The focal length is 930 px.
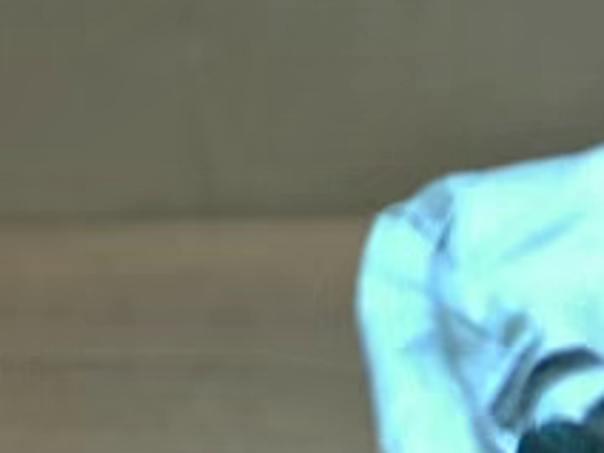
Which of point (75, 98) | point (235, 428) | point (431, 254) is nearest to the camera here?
point (235, 428)

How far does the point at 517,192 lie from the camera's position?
582 millimetres

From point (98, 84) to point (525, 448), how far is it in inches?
22.75

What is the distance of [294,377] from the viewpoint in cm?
55.1

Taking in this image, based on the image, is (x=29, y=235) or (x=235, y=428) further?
(x=29, y=235)

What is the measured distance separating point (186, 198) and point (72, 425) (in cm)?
22.7

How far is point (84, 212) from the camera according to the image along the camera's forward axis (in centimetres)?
70.3

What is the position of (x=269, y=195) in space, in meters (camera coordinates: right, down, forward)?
(-0.026, -0.023, 0.694)

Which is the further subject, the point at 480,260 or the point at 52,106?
the point at 52,106

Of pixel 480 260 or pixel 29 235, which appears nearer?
pixel 480 260

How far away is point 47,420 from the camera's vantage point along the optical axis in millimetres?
522

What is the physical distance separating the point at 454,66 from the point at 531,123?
0.217ft

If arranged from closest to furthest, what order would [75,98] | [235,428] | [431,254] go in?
[235,428]
[431,254]
[75,98]

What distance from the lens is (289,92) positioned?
64.8cm

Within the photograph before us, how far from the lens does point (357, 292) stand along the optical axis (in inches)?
24.35

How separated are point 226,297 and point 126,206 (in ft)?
0.435

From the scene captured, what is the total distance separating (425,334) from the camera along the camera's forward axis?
0.533m

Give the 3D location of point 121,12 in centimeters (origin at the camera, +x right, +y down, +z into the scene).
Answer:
(-12.2, -14.5, 61.3)

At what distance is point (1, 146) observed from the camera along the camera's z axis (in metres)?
0.671

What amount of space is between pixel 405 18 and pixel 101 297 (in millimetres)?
271

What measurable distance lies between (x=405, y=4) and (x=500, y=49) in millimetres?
67

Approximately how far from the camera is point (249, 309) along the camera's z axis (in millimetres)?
607

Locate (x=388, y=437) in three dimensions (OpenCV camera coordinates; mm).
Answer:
(38, 100, 477)
